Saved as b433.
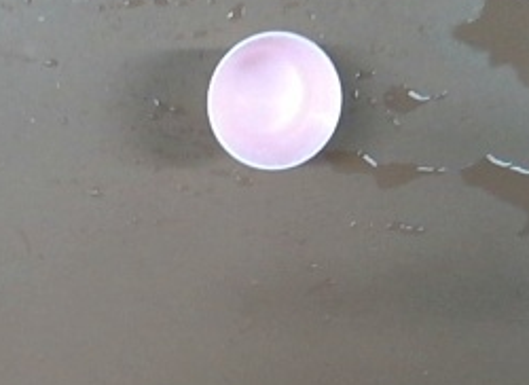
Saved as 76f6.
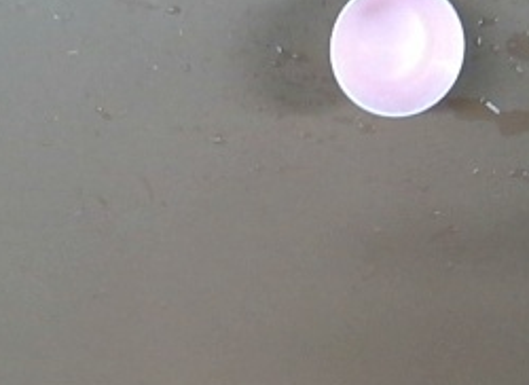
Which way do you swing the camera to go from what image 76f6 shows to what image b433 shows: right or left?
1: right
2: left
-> 1
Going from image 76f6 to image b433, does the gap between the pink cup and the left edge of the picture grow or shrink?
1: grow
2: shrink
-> 2
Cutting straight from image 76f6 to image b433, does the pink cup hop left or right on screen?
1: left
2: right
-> 1
